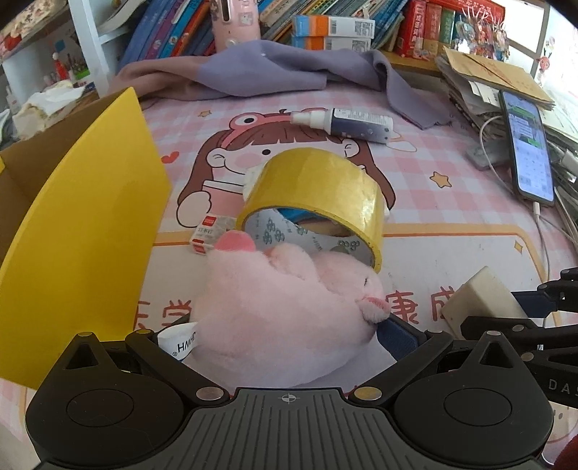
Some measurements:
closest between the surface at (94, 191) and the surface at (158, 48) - the surface at (94, 191)
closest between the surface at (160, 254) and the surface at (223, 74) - the surface at (160, 254)
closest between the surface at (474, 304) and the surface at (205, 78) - the surface at (474, 304)
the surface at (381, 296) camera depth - 13.8 cm
